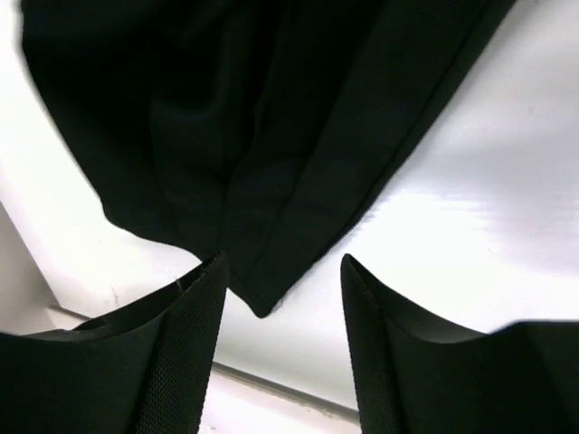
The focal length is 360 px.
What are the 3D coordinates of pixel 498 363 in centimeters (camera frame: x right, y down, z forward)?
(2.3, 1.7, 3.9)

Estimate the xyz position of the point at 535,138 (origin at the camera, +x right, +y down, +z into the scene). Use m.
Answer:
(0.116, -0.037, 0.171)

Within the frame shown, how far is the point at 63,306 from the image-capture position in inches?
28.13

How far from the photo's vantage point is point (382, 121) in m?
0.19

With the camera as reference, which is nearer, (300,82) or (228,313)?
(300,82)

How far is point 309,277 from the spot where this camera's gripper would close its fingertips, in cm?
15.2

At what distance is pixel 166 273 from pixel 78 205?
6.49 inches

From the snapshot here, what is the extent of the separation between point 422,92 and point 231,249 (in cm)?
21.8

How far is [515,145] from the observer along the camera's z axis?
177mm

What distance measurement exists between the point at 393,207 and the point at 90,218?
1.349 ft

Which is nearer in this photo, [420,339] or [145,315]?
[420,339]

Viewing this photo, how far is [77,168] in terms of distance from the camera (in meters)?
0.42

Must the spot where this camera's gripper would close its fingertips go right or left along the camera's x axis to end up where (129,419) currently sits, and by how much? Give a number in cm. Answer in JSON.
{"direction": "left", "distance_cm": 2.8}

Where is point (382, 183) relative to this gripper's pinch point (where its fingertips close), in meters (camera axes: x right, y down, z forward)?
(0.058, -0.038, 0.068)

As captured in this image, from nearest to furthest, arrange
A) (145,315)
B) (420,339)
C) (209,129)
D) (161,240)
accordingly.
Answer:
(420,339)
(145,315)
(209,129)
(161,240)

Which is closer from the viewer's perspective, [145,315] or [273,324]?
[145,315]

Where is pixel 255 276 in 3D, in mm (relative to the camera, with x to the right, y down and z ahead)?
(-39, 57, 327)

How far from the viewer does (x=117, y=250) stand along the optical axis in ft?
1.53

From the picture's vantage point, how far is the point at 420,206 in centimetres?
21.8

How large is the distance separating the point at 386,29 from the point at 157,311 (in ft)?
0.54

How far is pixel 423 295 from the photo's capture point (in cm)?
24.5

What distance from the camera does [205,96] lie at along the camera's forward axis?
25.7 centimetres

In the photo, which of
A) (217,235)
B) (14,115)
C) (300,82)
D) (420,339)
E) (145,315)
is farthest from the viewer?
(14,115)

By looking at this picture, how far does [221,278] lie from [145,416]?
0.221 feet

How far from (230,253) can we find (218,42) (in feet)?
0.59

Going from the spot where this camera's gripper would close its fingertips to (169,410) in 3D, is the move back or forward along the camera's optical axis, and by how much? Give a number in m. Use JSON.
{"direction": "back", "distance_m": 0.064}

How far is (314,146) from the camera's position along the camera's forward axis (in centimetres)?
23.6
